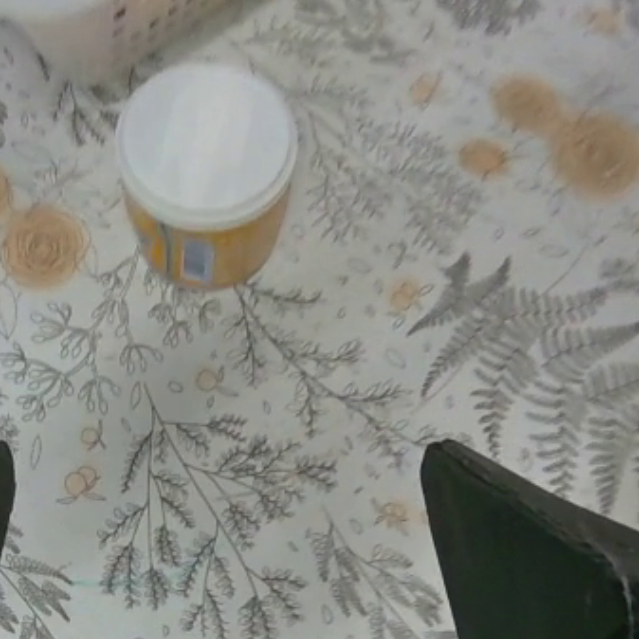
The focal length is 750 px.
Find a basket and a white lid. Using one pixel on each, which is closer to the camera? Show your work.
Basket: pixel (150, 0), depth ~ 30.0 cm
White lid: pixel (205, 137), depth ~ 26.5 cm
Comparison: 26.5 < 30.0
Closer: white lid
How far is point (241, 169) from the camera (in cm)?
26.2
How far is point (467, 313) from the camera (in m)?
0.329
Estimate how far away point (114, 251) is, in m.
0.333
